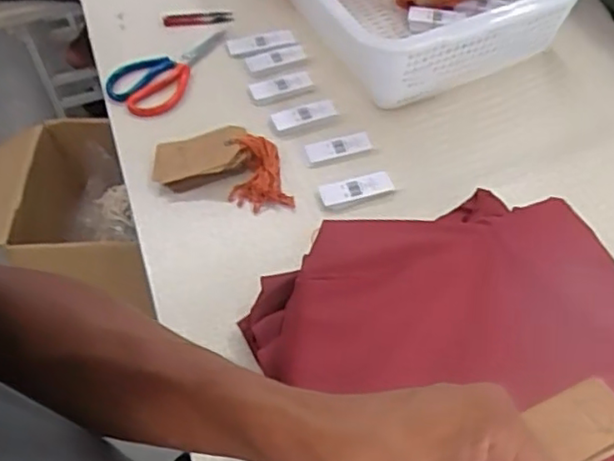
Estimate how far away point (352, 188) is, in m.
0.74
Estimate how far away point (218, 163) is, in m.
0.73
